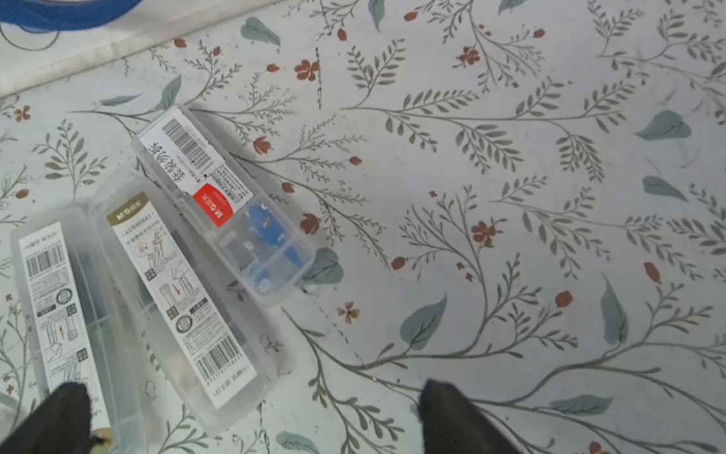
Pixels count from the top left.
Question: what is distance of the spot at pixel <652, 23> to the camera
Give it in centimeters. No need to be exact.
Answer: 34 cm

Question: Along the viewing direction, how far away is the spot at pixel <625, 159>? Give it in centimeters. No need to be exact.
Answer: 30 cm

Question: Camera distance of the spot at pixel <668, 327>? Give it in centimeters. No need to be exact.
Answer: 28 cm

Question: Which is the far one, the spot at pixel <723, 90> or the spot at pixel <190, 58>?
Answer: the spot at pixel <723, 90>

